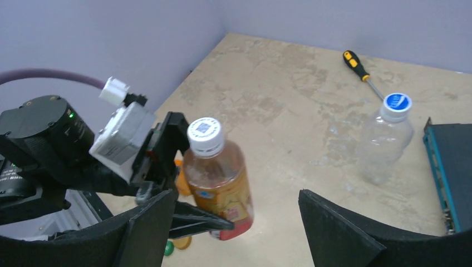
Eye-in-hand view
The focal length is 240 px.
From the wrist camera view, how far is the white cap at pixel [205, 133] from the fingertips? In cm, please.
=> Approximately 7.9 cm
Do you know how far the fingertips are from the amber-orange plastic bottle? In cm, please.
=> Approximately 8.5 cm
